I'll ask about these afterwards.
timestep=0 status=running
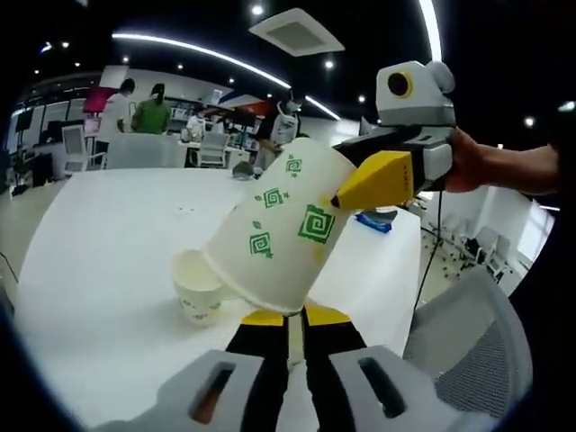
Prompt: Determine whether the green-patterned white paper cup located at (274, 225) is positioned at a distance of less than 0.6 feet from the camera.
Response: yes

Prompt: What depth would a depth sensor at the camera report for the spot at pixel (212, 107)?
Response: 14 feet

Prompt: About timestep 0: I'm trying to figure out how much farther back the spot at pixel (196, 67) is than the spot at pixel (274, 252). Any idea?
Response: 10 feet

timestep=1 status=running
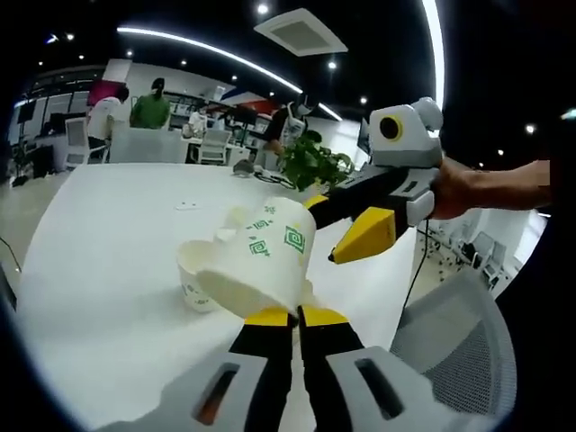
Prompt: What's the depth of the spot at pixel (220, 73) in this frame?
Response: 13 feet

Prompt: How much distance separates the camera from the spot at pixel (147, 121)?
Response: 5 feet

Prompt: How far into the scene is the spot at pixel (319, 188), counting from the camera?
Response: 3 feet

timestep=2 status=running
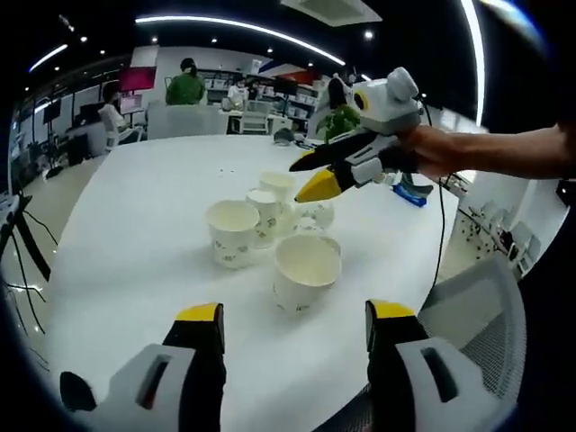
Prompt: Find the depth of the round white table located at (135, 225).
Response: 1 foot

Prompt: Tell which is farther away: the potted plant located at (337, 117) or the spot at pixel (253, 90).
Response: the spot at pixel (253, 90)

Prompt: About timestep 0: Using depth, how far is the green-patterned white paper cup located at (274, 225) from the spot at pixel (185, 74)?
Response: 18 feet

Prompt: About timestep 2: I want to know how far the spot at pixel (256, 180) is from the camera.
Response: 2 feet

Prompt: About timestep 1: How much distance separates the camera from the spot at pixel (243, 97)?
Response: 16 feet

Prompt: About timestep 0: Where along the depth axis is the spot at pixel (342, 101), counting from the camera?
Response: 14 feet

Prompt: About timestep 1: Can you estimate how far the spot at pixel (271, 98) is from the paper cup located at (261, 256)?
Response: 21 feet

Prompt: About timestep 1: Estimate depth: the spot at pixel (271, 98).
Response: 17 feet

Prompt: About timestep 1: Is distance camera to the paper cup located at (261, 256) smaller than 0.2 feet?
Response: no

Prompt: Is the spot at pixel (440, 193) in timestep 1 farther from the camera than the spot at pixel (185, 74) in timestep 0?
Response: no

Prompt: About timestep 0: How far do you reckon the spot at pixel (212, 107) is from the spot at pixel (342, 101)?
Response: 12 feet

